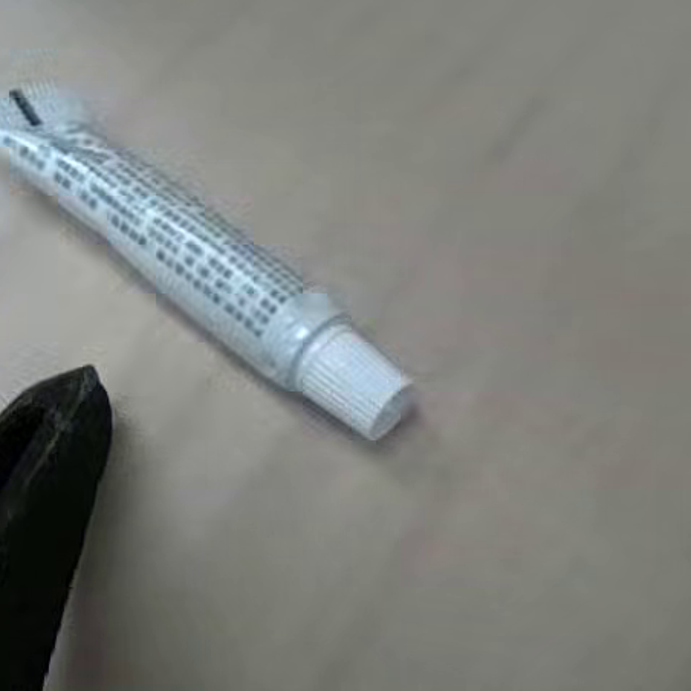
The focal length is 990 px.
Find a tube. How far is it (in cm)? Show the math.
Position in the image: (268, 317)
Opposite edges: (154, 287), (213, 213)
Span in pixels = √((213 - 154)² + (287 - 213)²) = 95 px
Actual span ≈ 1.4 cm
Distance from the camera = focal length × actual span / span in pixels = 990 × 1.4 / 95 = 14.6 cm
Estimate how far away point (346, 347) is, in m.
0.14
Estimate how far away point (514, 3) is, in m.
0.17
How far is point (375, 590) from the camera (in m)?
0.14
